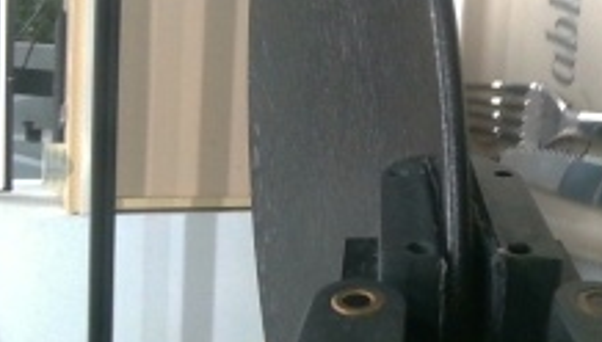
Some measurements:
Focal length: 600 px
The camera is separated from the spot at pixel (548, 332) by 73 mm.
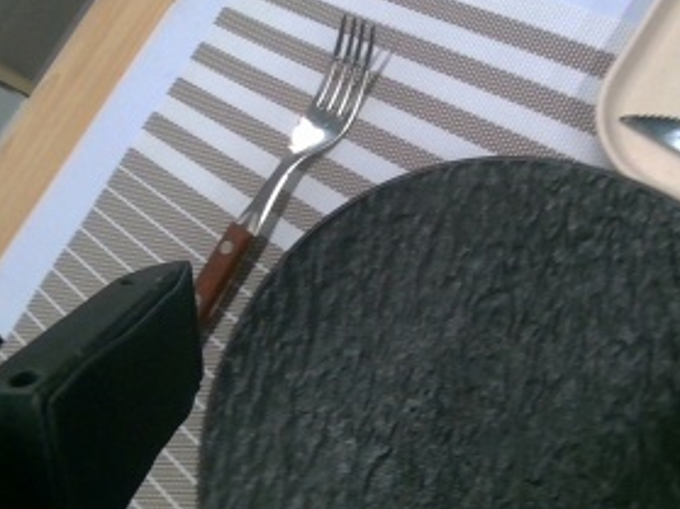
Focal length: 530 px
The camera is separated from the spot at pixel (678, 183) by 173 mm.
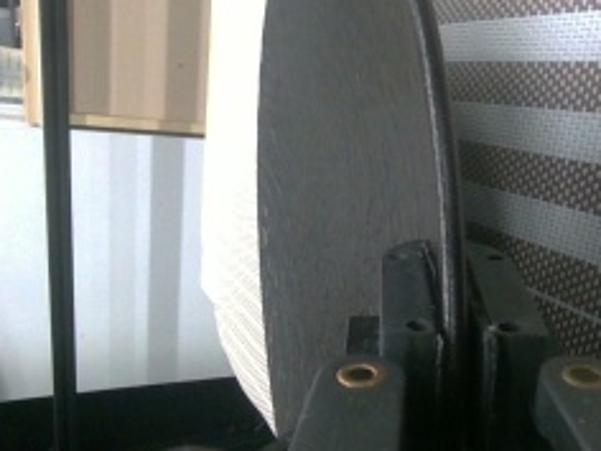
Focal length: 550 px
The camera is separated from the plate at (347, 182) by 163 mm.
